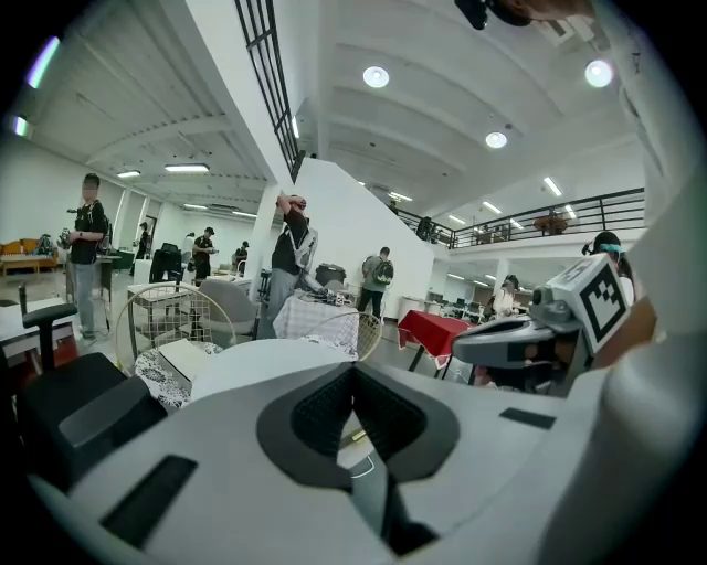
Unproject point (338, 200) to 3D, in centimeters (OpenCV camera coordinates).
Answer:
(-32.9, -193.2, 373.2)

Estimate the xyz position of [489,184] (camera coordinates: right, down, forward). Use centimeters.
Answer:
(513.9, -362.4, 468.1)

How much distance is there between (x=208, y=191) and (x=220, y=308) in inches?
206.32

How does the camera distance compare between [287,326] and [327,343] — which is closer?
[327,343]

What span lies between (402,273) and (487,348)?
4185 millimetres

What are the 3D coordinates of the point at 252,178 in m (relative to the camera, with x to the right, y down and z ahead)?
(-2.208, -2.286, 3.023)

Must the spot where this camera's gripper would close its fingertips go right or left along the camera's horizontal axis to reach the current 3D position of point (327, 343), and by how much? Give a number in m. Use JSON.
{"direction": "left", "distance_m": 0.169}

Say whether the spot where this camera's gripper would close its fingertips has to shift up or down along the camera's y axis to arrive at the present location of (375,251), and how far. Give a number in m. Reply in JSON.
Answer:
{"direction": "up", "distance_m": 0.786}

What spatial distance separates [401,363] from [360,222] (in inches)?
122.84

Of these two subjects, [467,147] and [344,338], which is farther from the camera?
[467,147]

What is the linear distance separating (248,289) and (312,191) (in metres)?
2.642

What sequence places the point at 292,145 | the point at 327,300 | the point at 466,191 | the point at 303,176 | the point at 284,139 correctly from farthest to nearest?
the point at 466,191 > the point at 303,176 > the point at 292,145 > the point at 284,139 > the point at 327,300

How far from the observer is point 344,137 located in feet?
16.566

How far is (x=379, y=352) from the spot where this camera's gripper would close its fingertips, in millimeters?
2450

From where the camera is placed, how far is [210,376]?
298 mm

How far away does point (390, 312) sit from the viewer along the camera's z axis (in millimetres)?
4128

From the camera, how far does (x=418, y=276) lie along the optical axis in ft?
13.914

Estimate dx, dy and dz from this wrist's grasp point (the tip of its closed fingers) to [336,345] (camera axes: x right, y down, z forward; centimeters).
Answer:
(-11.2, 36.6, 92.7)

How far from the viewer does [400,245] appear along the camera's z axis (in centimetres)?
407.5

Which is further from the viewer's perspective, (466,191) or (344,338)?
(466,191)

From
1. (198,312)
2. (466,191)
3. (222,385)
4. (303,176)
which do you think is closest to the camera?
(222,385)

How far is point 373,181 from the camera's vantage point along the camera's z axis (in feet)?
24.185

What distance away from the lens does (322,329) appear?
1336 mm

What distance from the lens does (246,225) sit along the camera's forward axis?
16.080 ft

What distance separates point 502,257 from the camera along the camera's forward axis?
12.369ft

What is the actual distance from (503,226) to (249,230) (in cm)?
887.5

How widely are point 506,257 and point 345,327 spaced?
4.983m
